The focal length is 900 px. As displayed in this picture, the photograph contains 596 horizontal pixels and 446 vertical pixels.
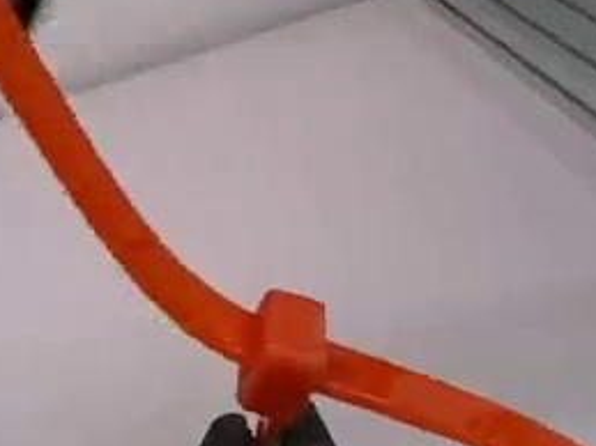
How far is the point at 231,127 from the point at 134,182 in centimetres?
9.7

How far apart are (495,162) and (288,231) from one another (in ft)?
0.503

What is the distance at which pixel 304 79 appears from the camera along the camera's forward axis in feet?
2.622

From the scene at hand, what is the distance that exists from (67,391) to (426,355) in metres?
0.211

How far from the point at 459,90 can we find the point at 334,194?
154mm

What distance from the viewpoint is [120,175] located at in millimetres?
726

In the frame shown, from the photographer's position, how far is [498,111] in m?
0.688

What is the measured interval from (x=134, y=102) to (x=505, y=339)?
1.497ft

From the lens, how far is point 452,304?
53.2cm

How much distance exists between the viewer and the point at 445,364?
497mm

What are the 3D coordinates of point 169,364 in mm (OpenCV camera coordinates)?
(-76, 82, 539)

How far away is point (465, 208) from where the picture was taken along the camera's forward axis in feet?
1.969

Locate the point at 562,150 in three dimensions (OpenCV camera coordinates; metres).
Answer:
(0.184, -0.051, 0.631)

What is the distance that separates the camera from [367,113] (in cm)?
72.6

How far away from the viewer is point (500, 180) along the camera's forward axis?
2.029 feet

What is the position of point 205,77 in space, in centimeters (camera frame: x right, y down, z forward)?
(-8.8, -13.9, 84.1)

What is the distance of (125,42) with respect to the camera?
876 millimetres
